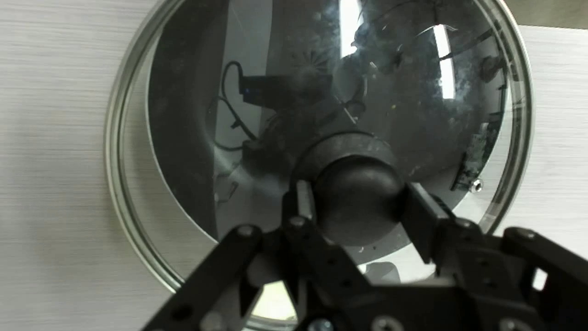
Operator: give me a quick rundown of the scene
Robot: A clear glass lid with a dark knob sits on a pale, finely streaked surface. Black gripper fingers reach in from the bottom and are around the knob. The glass shows reflections of overhead lights and what looks like the equipment above.
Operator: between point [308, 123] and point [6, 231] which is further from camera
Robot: point [6, 231]
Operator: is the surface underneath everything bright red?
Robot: No, it's a pale grayish white with fine streaks.
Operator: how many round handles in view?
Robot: There's one round handle, near the middle of the view.
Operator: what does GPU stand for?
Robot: Graphics processing unit
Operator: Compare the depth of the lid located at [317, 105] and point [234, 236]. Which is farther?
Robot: the lid located at [317, 105]
